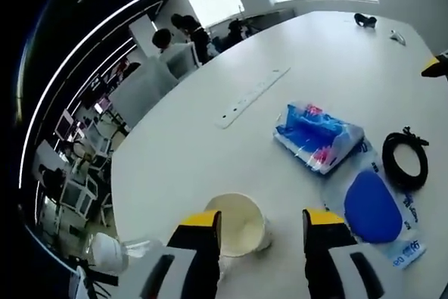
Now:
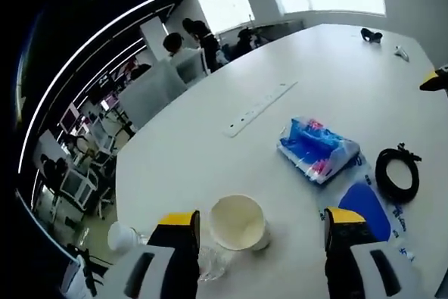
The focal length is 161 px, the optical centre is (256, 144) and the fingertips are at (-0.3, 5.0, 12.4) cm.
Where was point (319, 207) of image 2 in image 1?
[324, 200]
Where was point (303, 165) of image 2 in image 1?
[304, 154]
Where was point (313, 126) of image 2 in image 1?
[311, 111]
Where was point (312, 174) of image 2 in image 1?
[314, 164]
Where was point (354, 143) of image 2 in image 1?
[358, 127]
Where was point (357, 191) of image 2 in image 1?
[364, 180]
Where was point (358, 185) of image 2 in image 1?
[365, 173]
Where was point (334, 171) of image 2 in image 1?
[338, 159]
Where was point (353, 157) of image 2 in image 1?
[357, 143]
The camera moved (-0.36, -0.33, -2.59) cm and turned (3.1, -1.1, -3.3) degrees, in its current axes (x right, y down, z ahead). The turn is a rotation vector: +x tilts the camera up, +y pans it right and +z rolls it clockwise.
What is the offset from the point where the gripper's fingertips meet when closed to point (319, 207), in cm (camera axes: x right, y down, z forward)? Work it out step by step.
Same point in image 1: (324, 200)
Lens distortion: too large to triangulate
Estimated depth ≈ 21.3 cm
Right of the camera ≈ 9.4 cm
Down from the camera ≈ 9.3 cm
From the fingertips = (right, down, depth) − fingertips = (9.4, 9.3, 21.3) − (-0.3, 5.0, 12.4) = (9.7, 4.3, 8.9) cm
Between the fingers? no
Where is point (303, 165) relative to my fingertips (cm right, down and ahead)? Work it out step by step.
Same point in image 1: (304, 154)
Lens distortion: small
With the camera's turn undone = (304, 154) rotated by (-3.1, 1.1, 3.3) degrees = (307, 166)
Disparity in x = 307 − 303 = 4 px, too small to triangulate
Estimated depth ≈ 25.8 cm
Right of the camera ≈ 7.8 cm
Down from the camera ≈ 3.5 cm
From the fingertips = (right, down, depth) − fingertips = (7.8, 3.5, 25.8) − (-0.3, 5.0, 12.4) = (8.1, -1.5, 13.4) cm
Between the fingers? no
